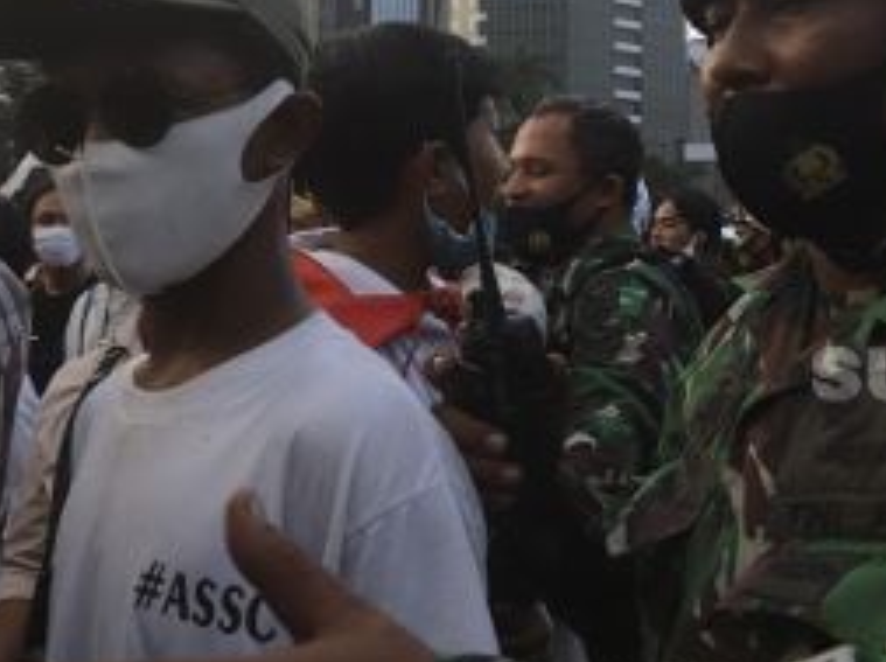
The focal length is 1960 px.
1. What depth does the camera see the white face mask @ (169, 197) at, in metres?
1.38
